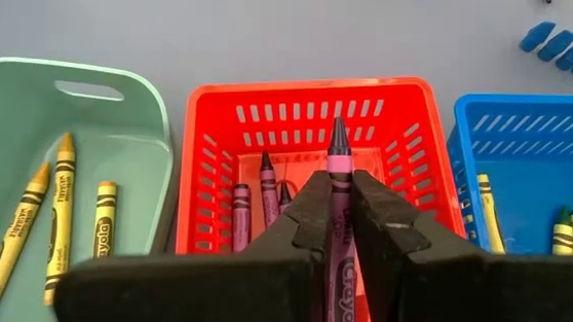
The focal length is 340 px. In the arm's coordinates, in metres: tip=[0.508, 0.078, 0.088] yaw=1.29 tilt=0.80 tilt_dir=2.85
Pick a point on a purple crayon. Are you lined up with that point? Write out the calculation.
Purple crayon: pixel (338, 172)
Where the gripper would land, going straight down: (328, 234)
Gap right in the picture ≈ -0.002 m
Gap up in the picture ≈ 0.003 m
Picture right, in the arm's axes = (cos(yaw), sin(yaw)) = (cos(1.29), sin(1.29)) = (0.277, 0.961)
Picture up, in the arm's axes = (-sin(yaw), cos(yaw)) = (-0.961, 0.277)
Move = gap right × picture right + gap up × picture up = -0.002 × (0.277, 0.961) + 0.003 × (-0.961, 0.277) = (-0.003, -0.001) m
Goal = tip + move = (0.508, 0.078) + (-0.003, -0.001) = (0.505, 0.077) m
Length of the move = √((-0.003)² + (-0.001)²) = 0.003 m
Lined up (within 0.02 m)? 0.003 < 0.02, so yes
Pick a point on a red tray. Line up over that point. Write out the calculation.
Red tray: pixel (213, 106)
Where the gripper would land, going straight down: (328, 234)
Gap right in the picture ≈ -0.055 m
Gap up in the picture ≈ 0.049 m
Picture right, in the arm's axes = (cos(yaw), sin(yaw)) = (cos(1.29), sin(1.29)) = (0.277, 0.961)
Picture up, in the arm's axes = (-sin(yaw), cos(yaw)) = (-0.961, 0.277)
Move = gap right × picture right + gap up × picture up = -0.055 × (0.277, 0.961) + 0.049 × (-0.961, 0.277) = (-0.062, -0.039) m
Goal = tip + move = (0.508, 0.078) + (-0.062, -0.039) = (0.446, 0.039) m
Length of the move = √((-0.062)² + (-0.039)²) = 0.073 m
Lined up before the move (within 0.02 m)? 0.073 ≥ 0.02, so no
